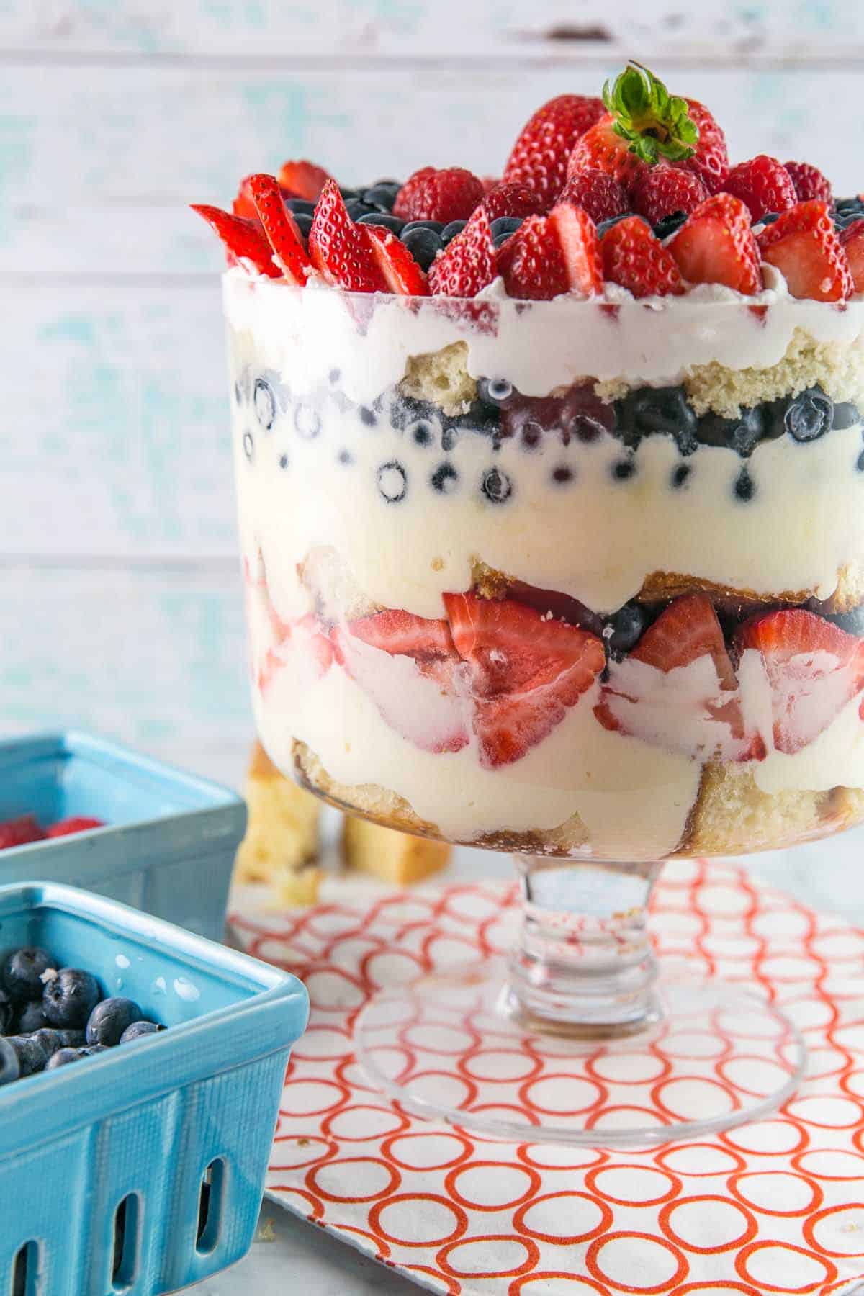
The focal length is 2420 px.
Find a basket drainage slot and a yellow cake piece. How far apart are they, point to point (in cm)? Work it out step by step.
Basket drainage slot: pixel (210, 1205), depth ≈ 56.7 cm
Yellow cake piece: pixel (390, 852), depth ≈ 82.8 cm
Offset in the image plane ≈ 7.2 cm
Depth offset = 82.8 − 56.7 = 26.1 cm
Distance = √(offset in the image plane² + depth offset²) = √(7.2² + 26.1²) = 27.1 cm
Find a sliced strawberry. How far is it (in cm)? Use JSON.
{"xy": [520, 672], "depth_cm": 59.4}
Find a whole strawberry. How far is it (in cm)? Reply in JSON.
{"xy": [551, 144], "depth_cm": 65.8}
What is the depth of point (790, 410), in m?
0.583
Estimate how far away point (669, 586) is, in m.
0.589
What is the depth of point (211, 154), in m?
1.037
